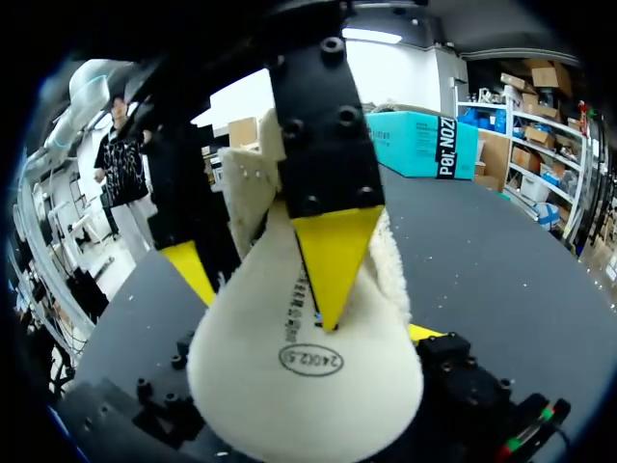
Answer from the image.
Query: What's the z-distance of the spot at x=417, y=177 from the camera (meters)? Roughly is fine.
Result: The distance between the lens and the spot at x=417, y=177 is 0.4 m.
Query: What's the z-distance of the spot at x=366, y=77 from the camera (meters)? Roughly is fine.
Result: The distance between the lens and the spot at x=366, y=77 is 2.4 m.
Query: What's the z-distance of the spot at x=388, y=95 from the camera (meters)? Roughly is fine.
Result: The distance between the lens and the spot at x=388, y=95 is 2.5 m.
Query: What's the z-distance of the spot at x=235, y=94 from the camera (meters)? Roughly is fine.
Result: The distance between the lens and the spot at x=235, y=94 is 2.2 m.
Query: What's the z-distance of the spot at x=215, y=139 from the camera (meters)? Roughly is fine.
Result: The distance between the lens and the spot at x=215, y=139 is 2.5 m.
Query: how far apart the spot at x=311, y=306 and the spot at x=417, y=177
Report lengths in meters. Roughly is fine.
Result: The actual distance between the spot at x=311, y=306 and the spot at x=417, y=177 is close to 0.4 m.
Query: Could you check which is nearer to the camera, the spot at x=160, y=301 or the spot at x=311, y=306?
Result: Weighing the spot at x=160, y=301 against the spot at x=311, y=306 for camera distance, the nearer is the spot at x=311, y=306.
